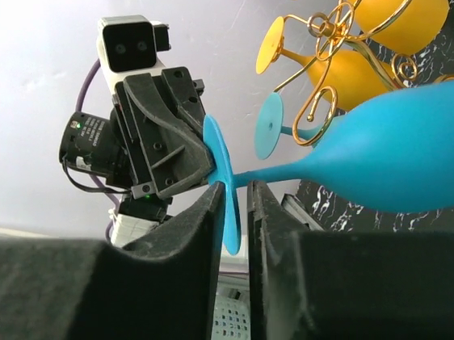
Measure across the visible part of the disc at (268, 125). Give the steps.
Physical span: about 7.4 cm
Edge pixels: (262, 159), (275, 93)
Span in the image = sqrt((275 - 262)^2 + (159 - 93)^2) = 67 px
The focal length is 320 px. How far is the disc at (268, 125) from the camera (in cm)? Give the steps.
Distance from the camera = focal length * physical span / span in the image = 320 * 7.4 / 67 = 35.3 cm
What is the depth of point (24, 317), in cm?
2.8
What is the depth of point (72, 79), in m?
0.737
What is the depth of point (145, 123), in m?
0.247
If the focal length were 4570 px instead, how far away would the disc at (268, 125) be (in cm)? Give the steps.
Distance from the camera = focal length * physical span / span in the image = 4570 * 7.4 / 67 = 504.7 cm
